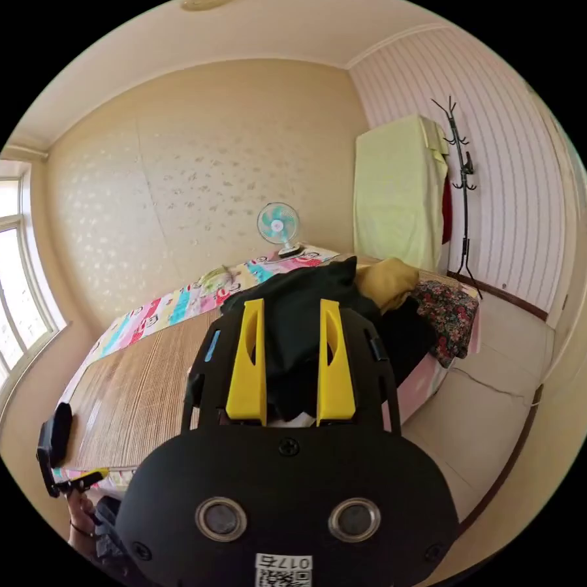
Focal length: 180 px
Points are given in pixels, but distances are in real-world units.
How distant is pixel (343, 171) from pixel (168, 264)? Approximately 81.6in.
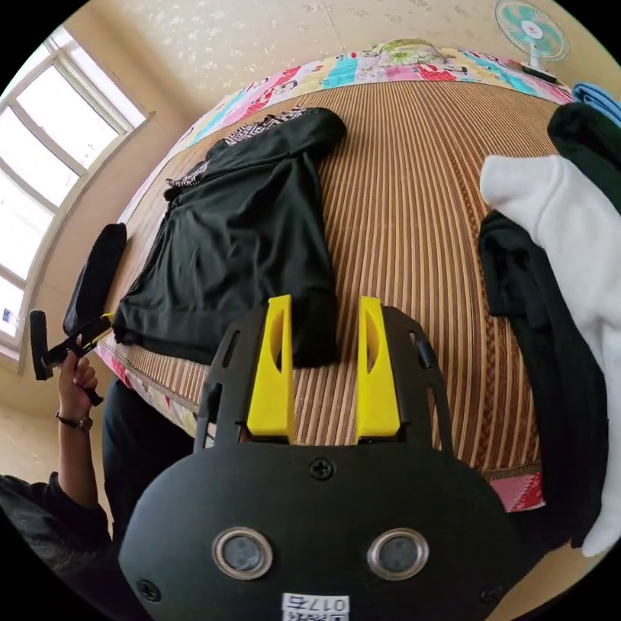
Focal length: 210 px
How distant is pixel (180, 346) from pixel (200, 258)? Approximately 5.1in.
